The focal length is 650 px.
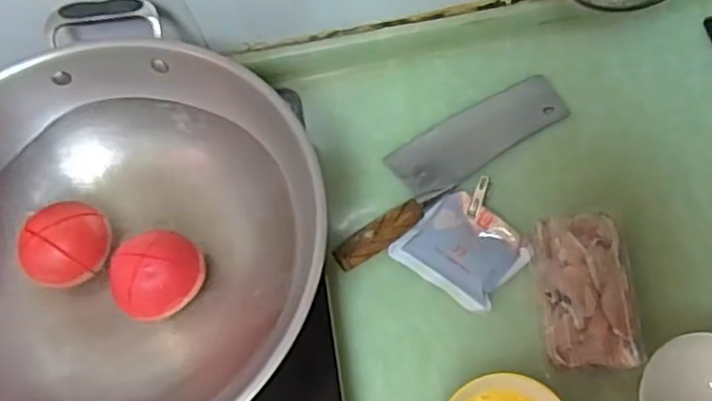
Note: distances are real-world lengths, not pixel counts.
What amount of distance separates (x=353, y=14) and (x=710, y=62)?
39.0cm

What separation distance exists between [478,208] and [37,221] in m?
0.373

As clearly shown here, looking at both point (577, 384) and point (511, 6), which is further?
point (511, 6)

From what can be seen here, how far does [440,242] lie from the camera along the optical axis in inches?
24.20

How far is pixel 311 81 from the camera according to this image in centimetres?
67.3

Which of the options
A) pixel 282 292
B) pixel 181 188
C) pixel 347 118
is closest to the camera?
pixel 282 292

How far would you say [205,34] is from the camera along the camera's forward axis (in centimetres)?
66.3

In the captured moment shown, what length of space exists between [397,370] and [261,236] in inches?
6.86

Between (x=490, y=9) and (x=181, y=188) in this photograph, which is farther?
(x=490, y=9)

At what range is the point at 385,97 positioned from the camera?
681 mm

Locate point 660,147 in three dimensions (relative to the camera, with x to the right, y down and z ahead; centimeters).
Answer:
(31.2, -5.4, 63.6)

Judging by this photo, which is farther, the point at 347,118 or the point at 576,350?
the point at 347,118

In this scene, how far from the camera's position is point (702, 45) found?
0.679m

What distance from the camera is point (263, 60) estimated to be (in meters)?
0.671

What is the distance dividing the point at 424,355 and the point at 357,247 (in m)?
0.116

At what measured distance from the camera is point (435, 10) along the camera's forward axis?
68.0cm

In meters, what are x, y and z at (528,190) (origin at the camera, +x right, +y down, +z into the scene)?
(0.175, -0.009, 0.643)

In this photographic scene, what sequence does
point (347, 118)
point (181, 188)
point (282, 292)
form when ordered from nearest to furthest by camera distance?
point (282, 292) < point (181, 188) < point (347, 118)

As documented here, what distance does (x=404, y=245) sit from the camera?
2.056 feet

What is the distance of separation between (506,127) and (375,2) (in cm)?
18.5

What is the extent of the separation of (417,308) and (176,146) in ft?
0.850

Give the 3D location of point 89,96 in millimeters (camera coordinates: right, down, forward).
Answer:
(-225, -90, 593)

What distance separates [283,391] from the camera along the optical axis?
2.016 feet
